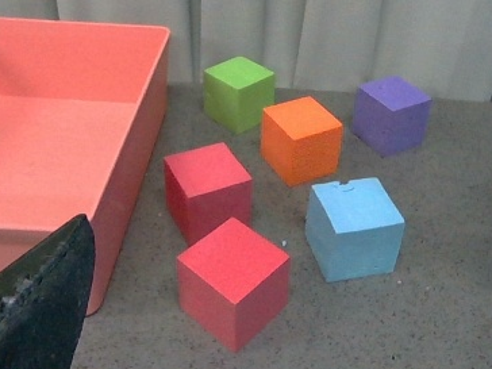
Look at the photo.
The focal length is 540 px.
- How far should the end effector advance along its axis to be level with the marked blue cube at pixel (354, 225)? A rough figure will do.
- 25cm
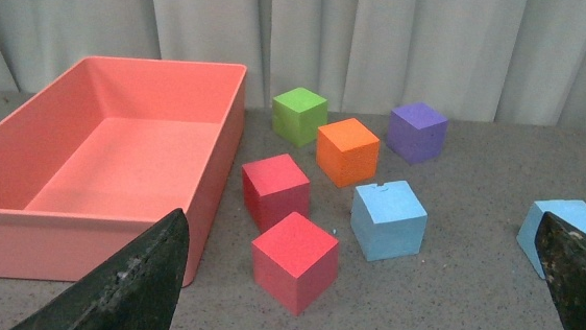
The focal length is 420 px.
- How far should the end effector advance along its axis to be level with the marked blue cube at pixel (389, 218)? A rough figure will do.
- 25cm
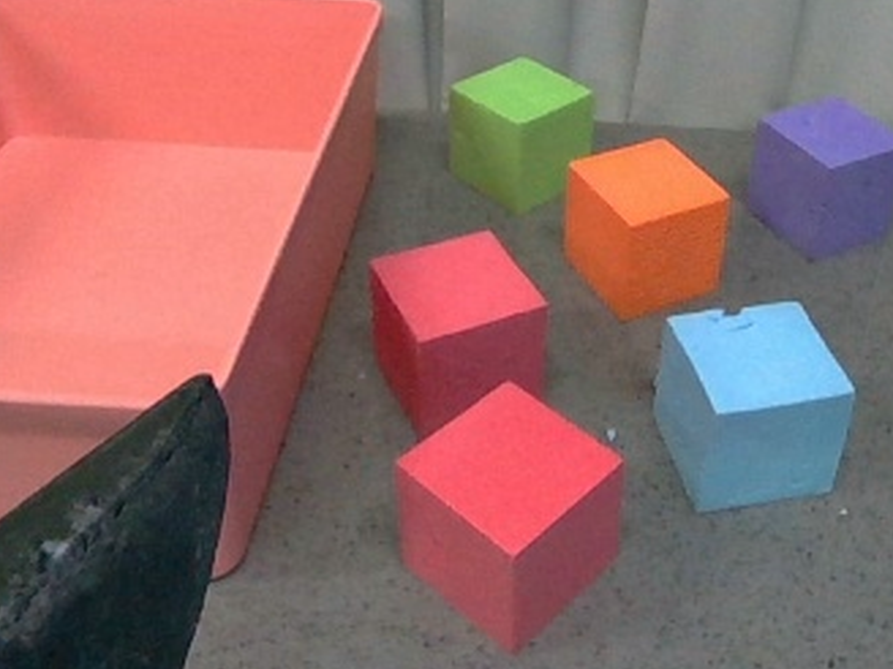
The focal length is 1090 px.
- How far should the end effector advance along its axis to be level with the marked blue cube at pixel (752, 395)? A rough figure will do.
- 25cm
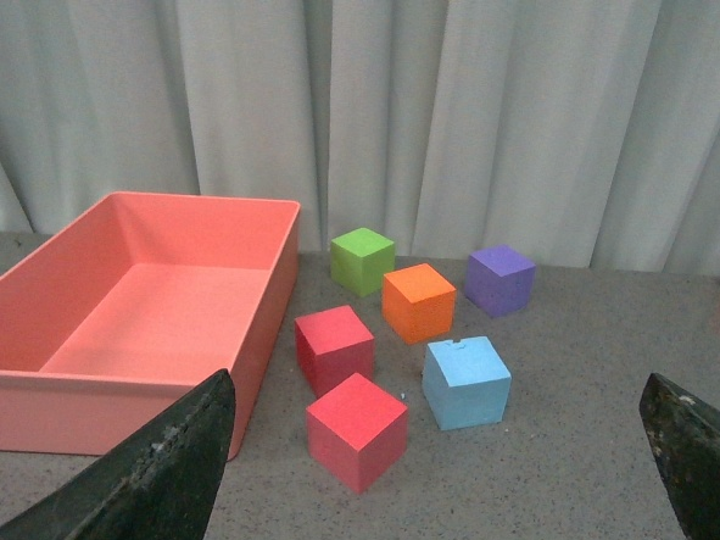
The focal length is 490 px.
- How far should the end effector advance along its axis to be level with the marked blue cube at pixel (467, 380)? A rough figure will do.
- 25cm
